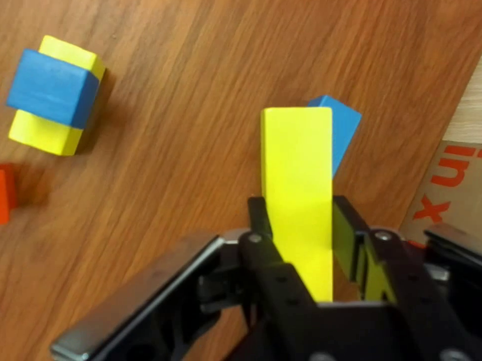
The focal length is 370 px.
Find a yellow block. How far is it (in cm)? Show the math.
Pixel: (296, 127)
Opposite edges: (266, 204), (331, 204)
Span in pixels = 331 - 266 = 65 px
True span ≈ 2.7 cm
Depth = focal length * true span / span in pixels = 370 * 2.7 / 65 = 15.4 cm
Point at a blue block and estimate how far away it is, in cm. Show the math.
Pixel: (52, 92)
Opposite edges: (44, 118), (63, 61)
Span in pixels = sqrt((63 - 44)^2 + (118 - 61)^2) = 60 px
True span ≈ 2.8 cm
Depth = focal length * true span / span in pixels = 370 * 2.8 / 60 = 17.3 cm
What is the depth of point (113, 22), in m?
0.22
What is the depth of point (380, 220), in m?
0.27
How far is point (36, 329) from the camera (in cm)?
23.1
